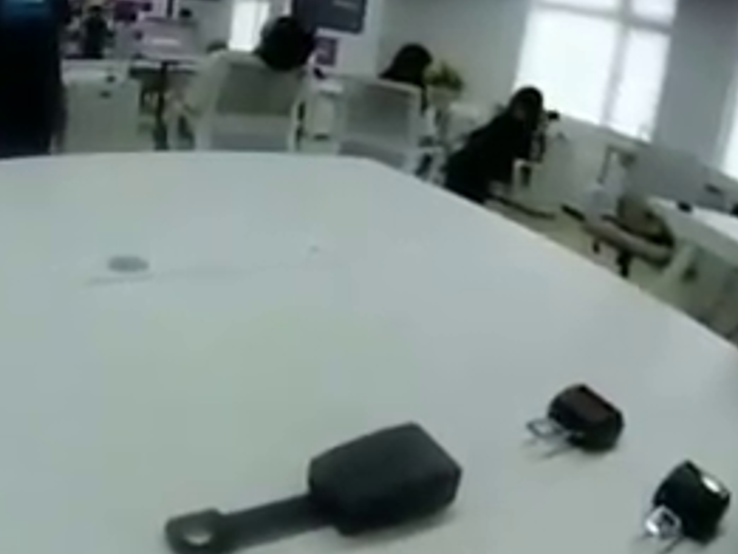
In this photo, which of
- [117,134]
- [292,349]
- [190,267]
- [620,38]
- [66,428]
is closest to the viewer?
[66,428]

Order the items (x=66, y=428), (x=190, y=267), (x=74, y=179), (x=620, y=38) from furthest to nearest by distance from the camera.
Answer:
(x=620, y=38)
(x=74, y=179)
(x=190, y=267)
(x=66, y=428)

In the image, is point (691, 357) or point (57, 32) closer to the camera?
point (691, 357)

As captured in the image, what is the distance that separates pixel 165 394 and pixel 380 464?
0.16 m

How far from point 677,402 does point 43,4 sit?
2.91m

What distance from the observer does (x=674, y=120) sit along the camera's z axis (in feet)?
14.56

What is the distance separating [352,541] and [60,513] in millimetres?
152

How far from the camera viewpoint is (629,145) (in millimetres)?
4700

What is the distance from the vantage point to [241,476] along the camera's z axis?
1.046 feet

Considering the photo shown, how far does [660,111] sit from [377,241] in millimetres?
4681

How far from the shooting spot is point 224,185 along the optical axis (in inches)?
37.00

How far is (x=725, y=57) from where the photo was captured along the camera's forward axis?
4.06 meters

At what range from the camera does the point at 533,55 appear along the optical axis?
537.0 cm

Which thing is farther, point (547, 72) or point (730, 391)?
point (547, 72)

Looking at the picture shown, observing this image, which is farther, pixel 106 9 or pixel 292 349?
pixel 106 9

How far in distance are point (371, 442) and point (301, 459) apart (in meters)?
0.05

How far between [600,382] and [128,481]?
434 mm

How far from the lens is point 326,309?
0.56 meters

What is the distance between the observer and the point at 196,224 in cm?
72.7

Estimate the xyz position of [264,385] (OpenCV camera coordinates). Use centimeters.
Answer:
(-7.3, 7.7, 41.4)

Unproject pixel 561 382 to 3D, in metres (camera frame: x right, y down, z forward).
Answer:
(0.176, 0.091, 0.520)

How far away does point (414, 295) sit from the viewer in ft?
2.11

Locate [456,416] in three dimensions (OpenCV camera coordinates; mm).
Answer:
(66, 101, 430)
